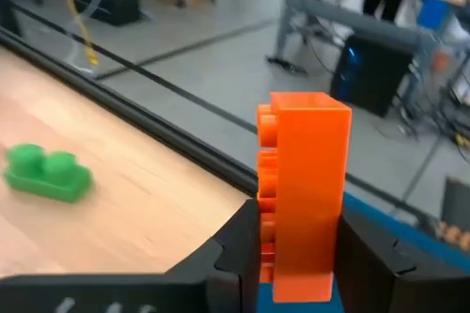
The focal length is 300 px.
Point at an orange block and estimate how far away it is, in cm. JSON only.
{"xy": [305, 118], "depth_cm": 8.5}
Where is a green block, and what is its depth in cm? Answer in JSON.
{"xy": [48, 176], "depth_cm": 26.3}
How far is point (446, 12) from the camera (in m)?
1.940
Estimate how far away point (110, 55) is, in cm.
221.7
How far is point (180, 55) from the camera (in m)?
2.416
